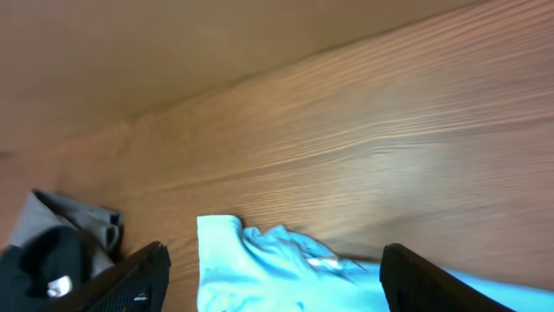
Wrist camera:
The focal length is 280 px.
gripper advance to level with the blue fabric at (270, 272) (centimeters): 21.0
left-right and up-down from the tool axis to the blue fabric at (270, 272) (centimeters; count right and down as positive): -0.7, 23.4
